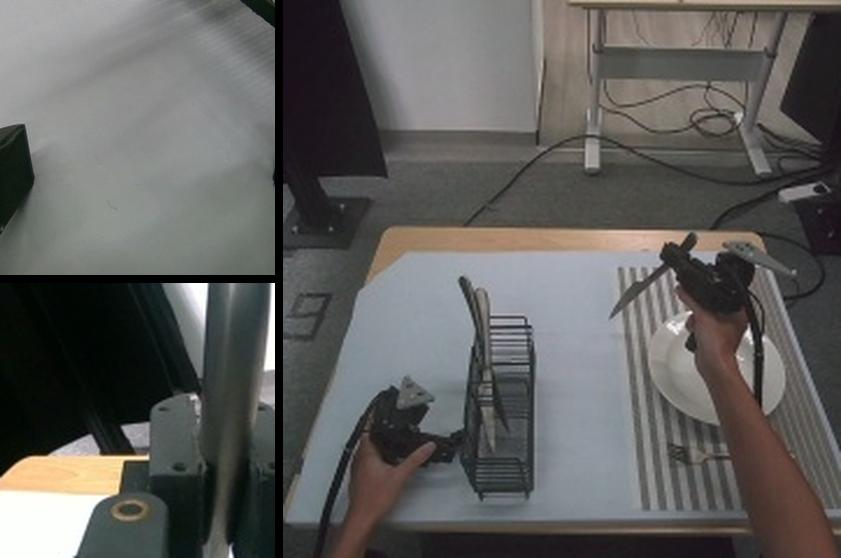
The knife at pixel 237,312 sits 7 cm from the camera.
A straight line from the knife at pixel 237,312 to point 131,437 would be 178 cm long.
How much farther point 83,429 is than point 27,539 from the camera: 127 cm.
